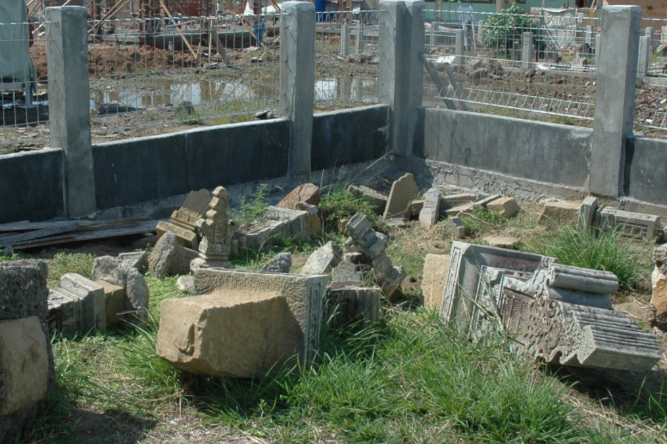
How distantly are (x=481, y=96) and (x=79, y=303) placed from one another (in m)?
6.42

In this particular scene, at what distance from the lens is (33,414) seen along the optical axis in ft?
13.2

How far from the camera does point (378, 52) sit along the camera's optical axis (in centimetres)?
1061

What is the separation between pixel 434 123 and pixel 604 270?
453 cm

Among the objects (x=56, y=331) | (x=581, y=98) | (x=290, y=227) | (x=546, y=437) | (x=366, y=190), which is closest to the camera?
(x=546, y=437)

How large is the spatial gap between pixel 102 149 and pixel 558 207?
4279 millimetres

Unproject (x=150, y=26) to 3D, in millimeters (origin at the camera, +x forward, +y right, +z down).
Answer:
(14390, -3120, -3335)

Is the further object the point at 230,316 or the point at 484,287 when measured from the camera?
the point at 484,287

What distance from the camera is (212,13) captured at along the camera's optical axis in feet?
87.3

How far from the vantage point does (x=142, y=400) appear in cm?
441

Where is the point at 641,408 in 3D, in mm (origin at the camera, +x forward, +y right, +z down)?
(4659, 1581, 968)

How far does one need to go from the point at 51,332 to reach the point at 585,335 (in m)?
2.98

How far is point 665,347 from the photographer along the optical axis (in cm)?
556

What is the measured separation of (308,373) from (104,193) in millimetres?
4203

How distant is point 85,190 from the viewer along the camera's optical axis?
779 cm

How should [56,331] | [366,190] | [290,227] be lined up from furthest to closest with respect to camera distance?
[366,190]
[290,227]
[56,331]

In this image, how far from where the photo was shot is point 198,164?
8779 mm

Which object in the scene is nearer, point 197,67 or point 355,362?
point 355,362

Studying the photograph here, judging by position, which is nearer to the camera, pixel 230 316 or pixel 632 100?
pixel 230 316

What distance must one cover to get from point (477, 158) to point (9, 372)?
714 centimetres

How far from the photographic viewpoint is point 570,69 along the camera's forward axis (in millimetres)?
10260

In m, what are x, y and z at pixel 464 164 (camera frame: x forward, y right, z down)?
(10.12, 1.50, -0.67)

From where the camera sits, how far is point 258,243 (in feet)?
23.7
